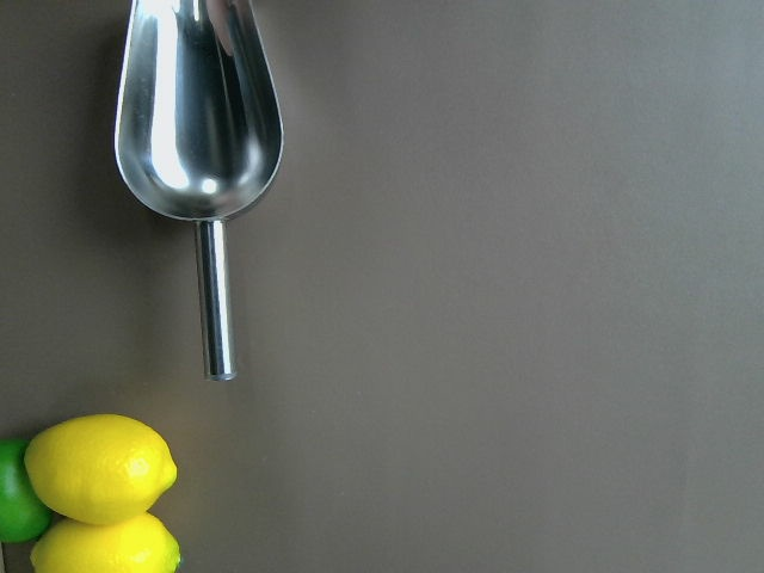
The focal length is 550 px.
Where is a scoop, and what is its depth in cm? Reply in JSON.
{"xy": [199, 130], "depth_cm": 34.6}
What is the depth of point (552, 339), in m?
0.391
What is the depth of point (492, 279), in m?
0.382
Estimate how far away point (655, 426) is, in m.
0.404
